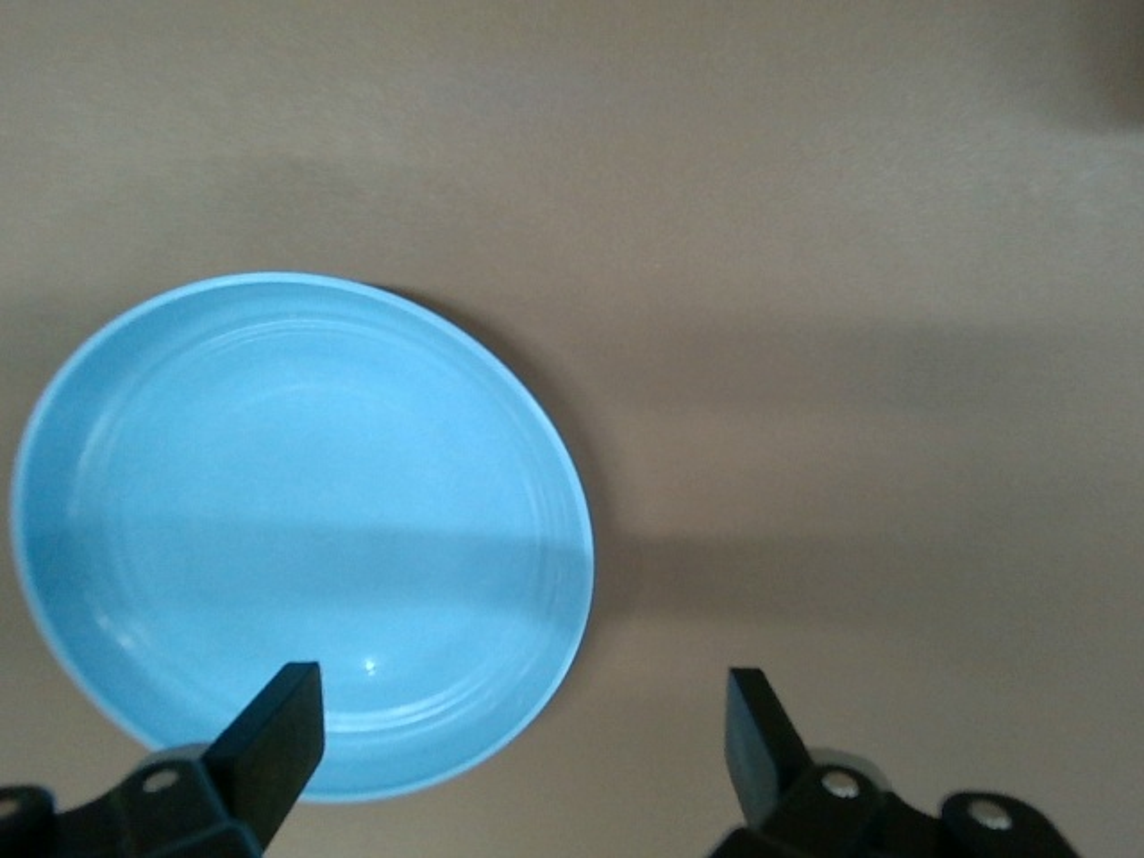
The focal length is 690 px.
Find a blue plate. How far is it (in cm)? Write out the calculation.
Location: (276, 469)
Opposite edges: (26, 438), (585, 624)
Span in pixels = sqrt((585 - 26)^2 + (624 - 438)^2) = 589 px
Physical span: about 19.8 cm
Distance from the camera = focal length * physical span / span in pixels = 690 * 19.8 / 589 = 23.2 cm
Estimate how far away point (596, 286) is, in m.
0.237
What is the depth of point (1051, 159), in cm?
22.6
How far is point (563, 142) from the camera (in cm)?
22.5
